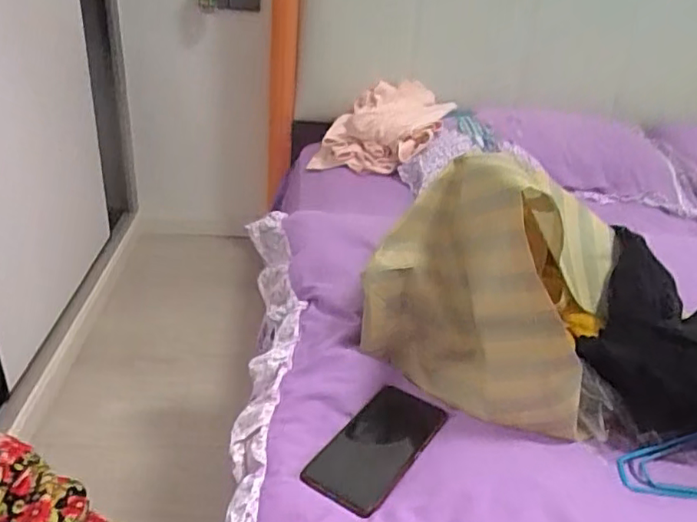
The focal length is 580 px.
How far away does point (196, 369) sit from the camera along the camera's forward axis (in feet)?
4.641

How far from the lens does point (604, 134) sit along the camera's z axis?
1565 mm

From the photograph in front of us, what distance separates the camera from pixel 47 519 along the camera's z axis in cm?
30.6

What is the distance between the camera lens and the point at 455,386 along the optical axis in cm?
63.9

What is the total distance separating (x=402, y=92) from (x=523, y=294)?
1157 millimetres

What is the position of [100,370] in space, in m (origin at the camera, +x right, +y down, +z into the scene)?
(-0.584, 0.258, 1.378)

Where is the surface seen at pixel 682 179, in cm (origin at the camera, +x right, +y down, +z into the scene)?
(86.0, -21.1, 150.7)

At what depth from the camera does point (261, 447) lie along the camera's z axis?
1.858ft

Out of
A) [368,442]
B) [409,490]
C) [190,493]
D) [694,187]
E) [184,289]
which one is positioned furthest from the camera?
[184,289]

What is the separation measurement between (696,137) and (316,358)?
1.531 metres

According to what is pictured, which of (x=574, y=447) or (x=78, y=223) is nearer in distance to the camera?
(x=574, y=447)

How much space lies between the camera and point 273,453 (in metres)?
0.564

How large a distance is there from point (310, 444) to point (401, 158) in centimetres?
98.8

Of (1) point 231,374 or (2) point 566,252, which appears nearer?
(2) point 566,252

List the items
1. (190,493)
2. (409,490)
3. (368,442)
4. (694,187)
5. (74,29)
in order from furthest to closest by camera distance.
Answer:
(694,187) > (74,29) > (190,493) > (368,442) > (409,490)

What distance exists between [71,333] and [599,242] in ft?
4.076

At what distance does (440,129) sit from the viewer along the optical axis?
1430 mm

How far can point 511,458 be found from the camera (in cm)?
55.2

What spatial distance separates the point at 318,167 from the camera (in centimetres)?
146.5

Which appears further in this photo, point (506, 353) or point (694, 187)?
point (694, 187)

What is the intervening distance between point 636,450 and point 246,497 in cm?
40.1

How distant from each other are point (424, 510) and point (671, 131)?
5.197 ft

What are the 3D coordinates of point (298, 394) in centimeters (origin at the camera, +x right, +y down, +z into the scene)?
(-5.4, 14.4, 63.0)
